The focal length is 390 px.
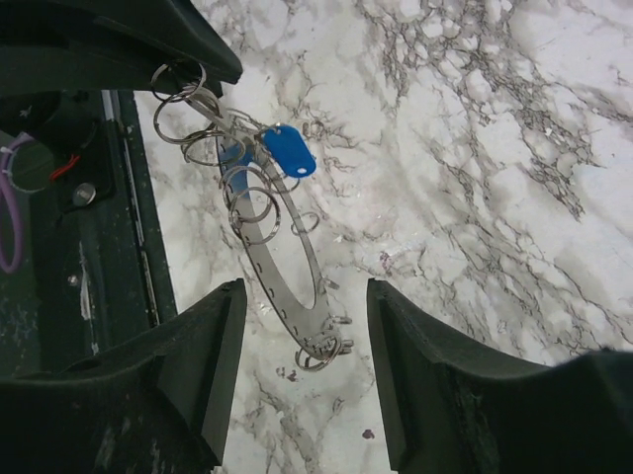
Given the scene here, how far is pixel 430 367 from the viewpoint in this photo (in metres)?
0.067

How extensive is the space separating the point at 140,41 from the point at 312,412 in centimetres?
30.2

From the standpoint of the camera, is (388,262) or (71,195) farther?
(71,195)

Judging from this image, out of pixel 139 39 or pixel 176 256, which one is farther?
pixel 176 256

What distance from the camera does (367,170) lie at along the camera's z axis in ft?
1.280

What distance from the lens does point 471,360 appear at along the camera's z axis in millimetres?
71

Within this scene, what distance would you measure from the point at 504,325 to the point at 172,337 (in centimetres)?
30.1

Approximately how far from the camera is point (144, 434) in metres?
0.066

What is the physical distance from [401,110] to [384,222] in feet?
0.415

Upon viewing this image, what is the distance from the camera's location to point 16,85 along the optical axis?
0.301 ft

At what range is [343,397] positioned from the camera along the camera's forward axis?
32.8cm

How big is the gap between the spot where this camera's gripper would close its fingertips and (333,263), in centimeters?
21.8

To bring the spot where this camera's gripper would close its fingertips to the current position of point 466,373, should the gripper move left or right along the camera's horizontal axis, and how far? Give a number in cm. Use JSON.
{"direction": "right", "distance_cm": 2.8}

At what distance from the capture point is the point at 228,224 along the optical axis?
403 millimetres

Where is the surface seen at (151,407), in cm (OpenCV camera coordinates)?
(-3.0, 3.0, 6.9)

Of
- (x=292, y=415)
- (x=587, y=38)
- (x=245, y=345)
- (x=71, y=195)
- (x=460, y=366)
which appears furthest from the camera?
(x=71, y=195)

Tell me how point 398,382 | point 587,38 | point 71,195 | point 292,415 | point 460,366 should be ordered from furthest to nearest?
point 71,195, point 587,38, point 292,415, point 398,382, point 460,366

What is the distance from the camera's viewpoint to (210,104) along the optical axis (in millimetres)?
133

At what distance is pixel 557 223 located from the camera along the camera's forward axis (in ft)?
1.106

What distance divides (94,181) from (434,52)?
0.412m

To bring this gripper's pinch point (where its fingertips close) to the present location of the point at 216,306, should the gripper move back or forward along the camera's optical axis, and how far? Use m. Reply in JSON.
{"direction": "back", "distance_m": 0.036}

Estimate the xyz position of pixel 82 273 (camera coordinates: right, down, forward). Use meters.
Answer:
(-0.258, 0.036, 0.418)

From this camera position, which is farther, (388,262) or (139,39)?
(388,262)

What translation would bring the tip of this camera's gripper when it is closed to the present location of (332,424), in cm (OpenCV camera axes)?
(1.7, 13.5, 17.4)

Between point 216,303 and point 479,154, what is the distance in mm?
332

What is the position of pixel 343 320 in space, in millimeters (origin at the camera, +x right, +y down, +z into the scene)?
(22, 72, 349)
